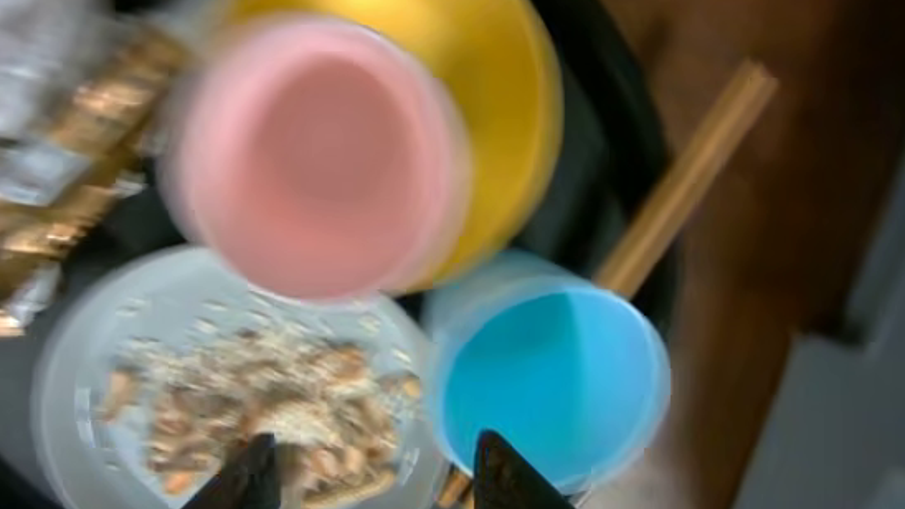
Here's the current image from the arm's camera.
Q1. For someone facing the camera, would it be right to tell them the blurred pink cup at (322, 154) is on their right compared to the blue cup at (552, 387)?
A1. yes

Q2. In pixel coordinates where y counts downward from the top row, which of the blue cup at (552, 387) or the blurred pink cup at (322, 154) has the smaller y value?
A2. the blurred pink cup

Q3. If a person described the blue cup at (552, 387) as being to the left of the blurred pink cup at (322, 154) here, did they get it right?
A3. no

